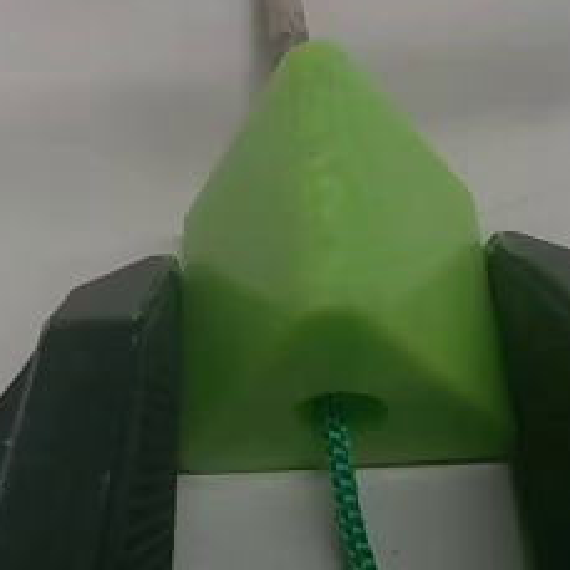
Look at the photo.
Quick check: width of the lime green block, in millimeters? 29
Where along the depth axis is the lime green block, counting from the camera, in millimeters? 80
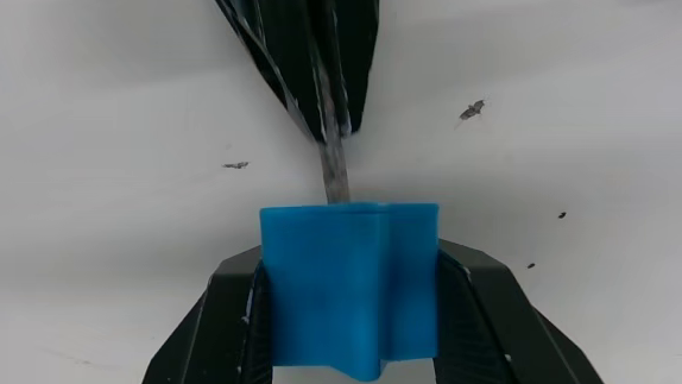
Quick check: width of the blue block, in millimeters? 29
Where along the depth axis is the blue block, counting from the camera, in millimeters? 79
